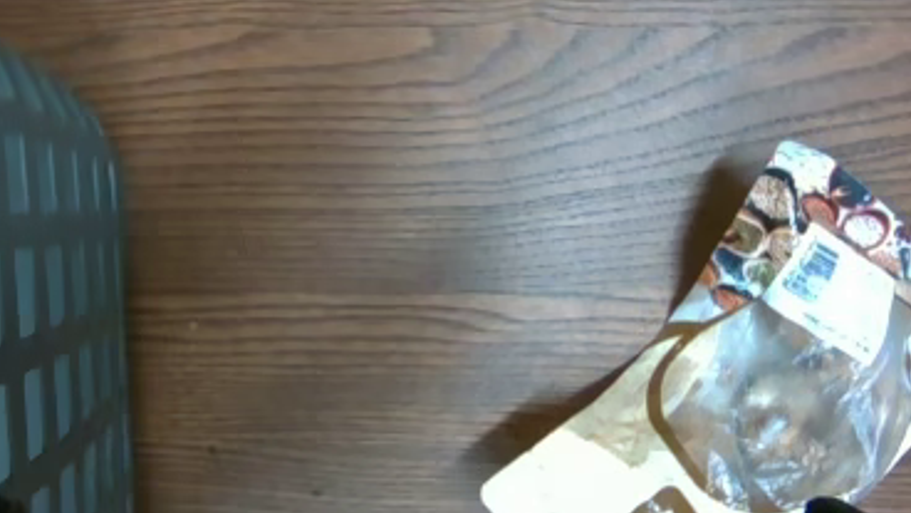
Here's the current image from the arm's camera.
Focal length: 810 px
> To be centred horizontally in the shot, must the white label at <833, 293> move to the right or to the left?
left
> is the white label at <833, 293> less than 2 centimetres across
nope
